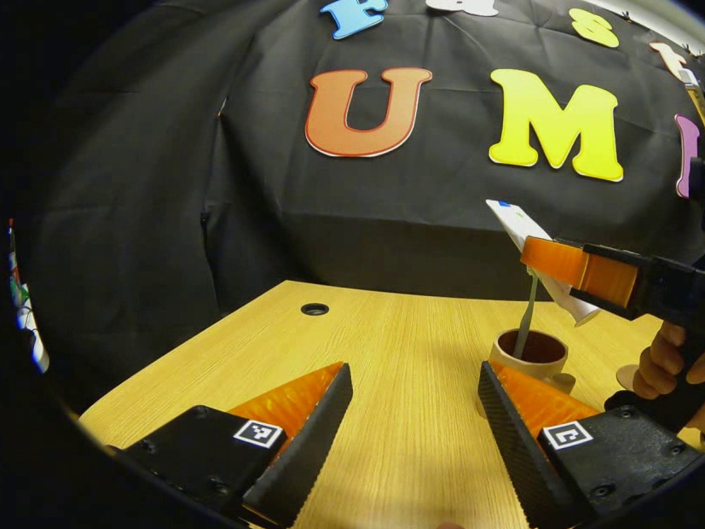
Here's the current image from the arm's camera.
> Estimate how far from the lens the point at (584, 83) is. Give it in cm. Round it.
About 33 cm
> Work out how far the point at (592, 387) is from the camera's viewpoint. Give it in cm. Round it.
About 20 cm
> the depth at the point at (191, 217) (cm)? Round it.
About 53 cm
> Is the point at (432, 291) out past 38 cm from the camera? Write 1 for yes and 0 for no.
1
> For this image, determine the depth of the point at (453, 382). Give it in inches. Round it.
About 10 in
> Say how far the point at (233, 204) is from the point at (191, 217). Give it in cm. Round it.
About 11 cm
